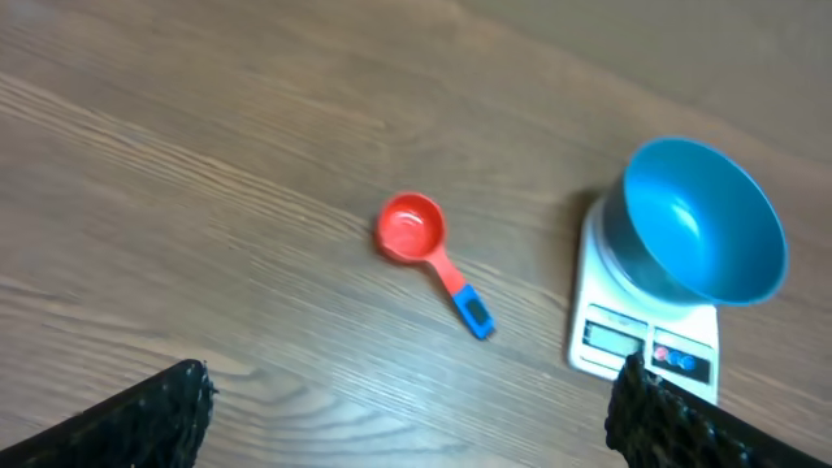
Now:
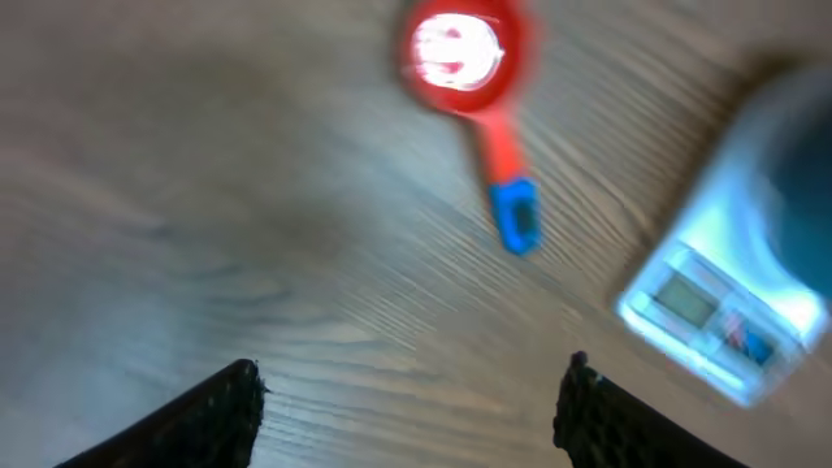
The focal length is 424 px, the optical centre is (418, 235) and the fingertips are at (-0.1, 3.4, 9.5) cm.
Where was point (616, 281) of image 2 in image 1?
[562, 343]
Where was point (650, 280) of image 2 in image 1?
[582, 334]
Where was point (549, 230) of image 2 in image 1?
[501, 320]
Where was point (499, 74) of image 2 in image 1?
[432, 235]
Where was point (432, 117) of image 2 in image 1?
[403, 269]
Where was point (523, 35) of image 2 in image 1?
[437, 214]
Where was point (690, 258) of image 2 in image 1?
[601, 311]
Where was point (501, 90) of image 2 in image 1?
[436, 242]
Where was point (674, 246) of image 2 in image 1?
[584, 306]
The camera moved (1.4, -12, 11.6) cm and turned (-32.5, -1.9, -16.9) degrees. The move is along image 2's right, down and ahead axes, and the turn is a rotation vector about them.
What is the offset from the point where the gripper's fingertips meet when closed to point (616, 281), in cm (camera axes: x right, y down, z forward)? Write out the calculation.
Match in image 1: (562, 343)
Lens distortion: small
Corrected for the turn = (562, 343) rotated by (32.5, 1.9, 16.9) degrees = (575, 140)
Shift in y = 140 - 281 = -141 px
Pixels from centre = 140 - 235 = -95 px
Depth = (focal length × move down - pixels from centre × move ahead) / shift = (424 × (-12) - (-95) × 11.6) / (-141) = (-5088 - (-1102)) / (-141) = -3986 / (-141) = 28.3 cm
Right of the camera ≈ 13.4 cm
Down from the camera ≈ 3.1 cm
From the fingertips = (right, down, depth) - fingertips = (13.4, 3.1, 28.3) - (-0.1, 3.4, 9.5) = (13.5, -0.3, 18.8) cm
Would closing now pinch that exact spot? no
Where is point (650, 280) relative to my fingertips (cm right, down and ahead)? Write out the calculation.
Match in image 1: (582, 334)
Lens distortion: small
Corrected for the turn = (582, 334) rotated by (32.5, 1.9, 16.9) degrees = (598, 137)
Shift in y = 137 - 280 = -143 px
Pixels from centre = 137 - 235 = -98 px
Depth = (focal length × move down - pixels from centre × move ahead) / shift = (424 × (-12) - (-98) × 11.6) / (-143) = (-5088 - (-1136.8)) / (-143) = -3951.2 / (-143) = 27.6 cm
Right of the camera ≈ 15.3 cm
Down from the camera ≈ 3.0 cm
From the fingertips = (right, down, depth) - fingertips = (15.3, 3.0, 27.6) - (-0.1, 3.4, 9.5) = (15.4, -0.4, 18.1) cm
Would closing now pinch that exact spot? no
